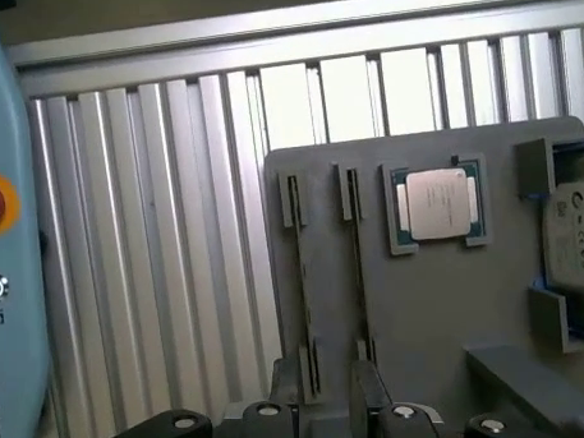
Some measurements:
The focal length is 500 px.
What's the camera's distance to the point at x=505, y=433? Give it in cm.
Approximately 9.9 centimeters.
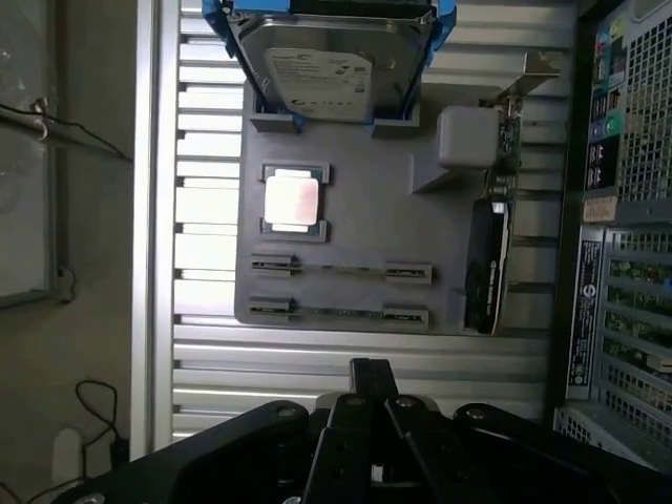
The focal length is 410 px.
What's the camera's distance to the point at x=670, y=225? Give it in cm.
Approximately 24.3 centimeters.
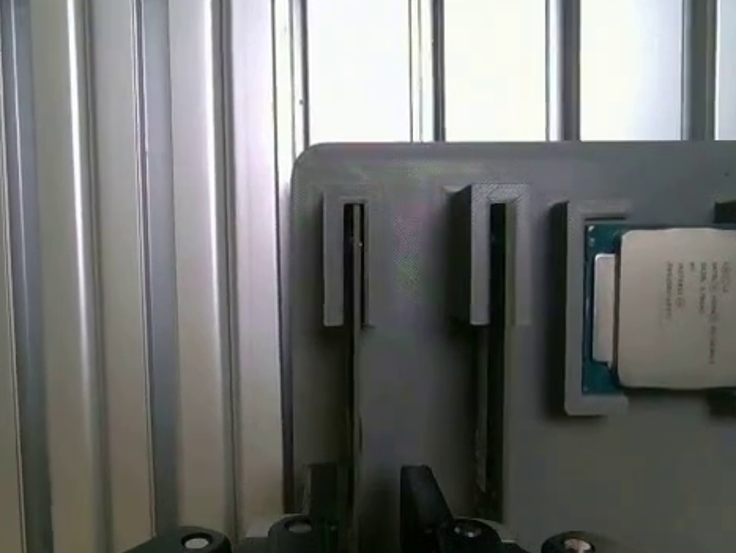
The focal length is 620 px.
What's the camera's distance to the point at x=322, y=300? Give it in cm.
Approximately 17.9 centimeters.
